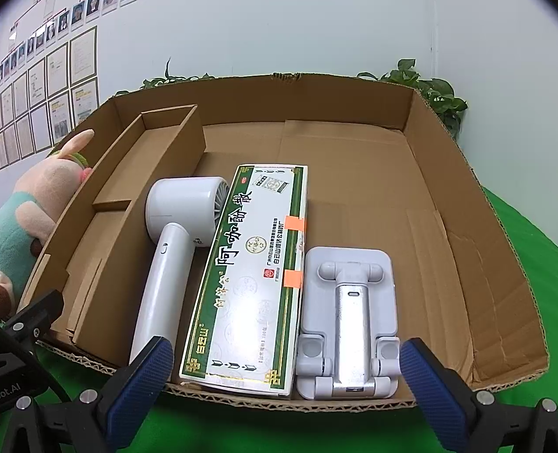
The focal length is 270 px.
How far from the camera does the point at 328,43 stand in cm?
92.9

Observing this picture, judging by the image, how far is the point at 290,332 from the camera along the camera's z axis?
0.431ft

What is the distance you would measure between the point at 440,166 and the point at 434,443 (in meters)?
0.237

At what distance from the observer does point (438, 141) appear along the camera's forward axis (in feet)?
0.756

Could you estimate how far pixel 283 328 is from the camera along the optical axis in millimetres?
133

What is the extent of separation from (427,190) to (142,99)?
40.0 cm

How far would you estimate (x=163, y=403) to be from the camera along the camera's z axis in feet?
0.422

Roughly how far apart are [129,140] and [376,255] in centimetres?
27.4

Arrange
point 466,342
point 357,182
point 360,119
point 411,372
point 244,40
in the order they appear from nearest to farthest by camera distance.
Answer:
point 411,372 → point 466,342 → point 357,182 → point 360,119 → point 244,40

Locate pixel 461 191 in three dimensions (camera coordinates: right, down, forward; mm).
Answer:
(153, -34, 188)

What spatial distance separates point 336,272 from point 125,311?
14.2 centimetres

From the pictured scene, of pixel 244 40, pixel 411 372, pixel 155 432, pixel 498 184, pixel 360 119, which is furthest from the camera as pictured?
pixel 244 40

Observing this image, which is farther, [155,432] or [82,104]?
[82,104]

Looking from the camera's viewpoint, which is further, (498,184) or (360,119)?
(498,184)

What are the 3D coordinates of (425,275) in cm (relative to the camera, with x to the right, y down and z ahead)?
(11.4, 3.6, 18.5)

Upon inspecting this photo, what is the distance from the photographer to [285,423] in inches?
4.79

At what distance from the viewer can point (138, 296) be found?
167 mm

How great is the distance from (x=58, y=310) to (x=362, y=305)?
0.191 metres

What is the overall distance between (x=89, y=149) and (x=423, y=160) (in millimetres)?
436

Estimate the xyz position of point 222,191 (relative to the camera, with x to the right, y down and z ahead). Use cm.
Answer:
(-4.1, -2.6, 19.3)

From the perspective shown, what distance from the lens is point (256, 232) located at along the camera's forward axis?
0.175 metres

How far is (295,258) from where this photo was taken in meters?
0.161

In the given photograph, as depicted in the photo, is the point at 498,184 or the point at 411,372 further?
the point at 498,184
